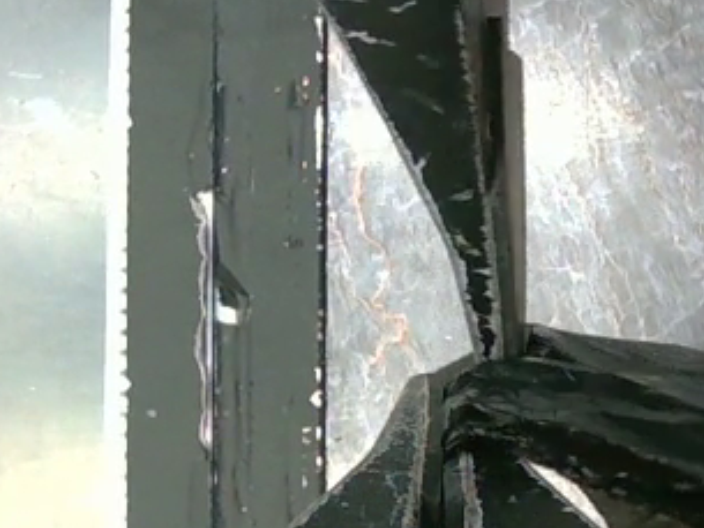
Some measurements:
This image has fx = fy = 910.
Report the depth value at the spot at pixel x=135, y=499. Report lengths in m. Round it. 0.49 m
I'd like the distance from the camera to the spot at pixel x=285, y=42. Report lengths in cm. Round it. 47 cm
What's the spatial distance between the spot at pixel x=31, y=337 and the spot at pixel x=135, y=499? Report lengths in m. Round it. 0.11 m
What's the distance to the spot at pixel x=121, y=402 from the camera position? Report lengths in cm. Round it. 49 cm
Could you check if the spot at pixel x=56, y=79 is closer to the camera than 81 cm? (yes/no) Yes
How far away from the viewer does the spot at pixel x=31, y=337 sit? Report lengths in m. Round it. 0.52 m
